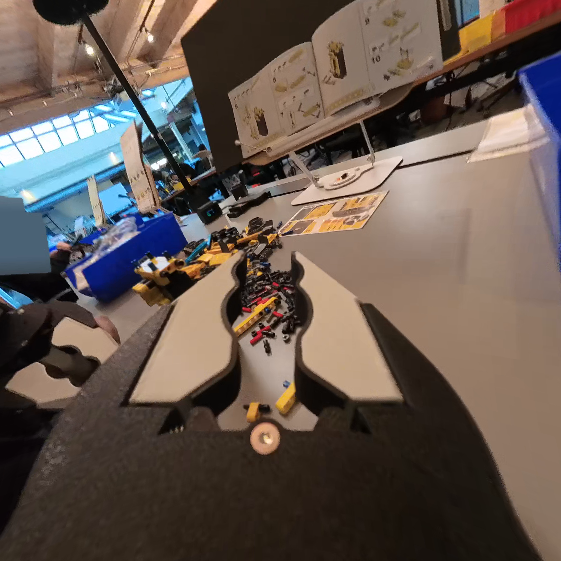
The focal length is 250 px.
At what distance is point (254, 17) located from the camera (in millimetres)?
455

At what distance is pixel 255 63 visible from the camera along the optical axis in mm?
477

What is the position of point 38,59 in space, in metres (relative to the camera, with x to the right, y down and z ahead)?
(-4.082, -3.706, 4.067)

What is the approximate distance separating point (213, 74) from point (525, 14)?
4.777ft

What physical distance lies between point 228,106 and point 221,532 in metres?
0.648

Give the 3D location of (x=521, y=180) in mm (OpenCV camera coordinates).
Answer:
(283, -118, 308)

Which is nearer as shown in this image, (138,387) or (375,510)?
(375,510)

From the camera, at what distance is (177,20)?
189.20 inches

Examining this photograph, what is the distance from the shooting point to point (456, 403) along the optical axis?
2.55 inches

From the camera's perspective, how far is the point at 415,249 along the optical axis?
28.9cm

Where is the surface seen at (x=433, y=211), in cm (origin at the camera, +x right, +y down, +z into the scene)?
(19.7, -8.9, 33.5)

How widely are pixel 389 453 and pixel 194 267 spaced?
0.497m

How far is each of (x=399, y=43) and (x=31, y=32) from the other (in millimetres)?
5895

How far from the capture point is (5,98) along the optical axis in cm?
425.9

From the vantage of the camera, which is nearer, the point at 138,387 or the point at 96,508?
the point at 96,508

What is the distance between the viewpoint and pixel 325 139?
1.982 m

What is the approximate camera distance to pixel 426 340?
196 millimetres

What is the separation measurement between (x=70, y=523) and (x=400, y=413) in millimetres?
67

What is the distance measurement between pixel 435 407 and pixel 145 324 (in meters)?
0.087

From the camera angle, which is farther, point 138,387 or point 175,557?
point 138,387

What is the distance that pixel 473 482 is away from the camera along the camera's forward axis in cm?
5.1
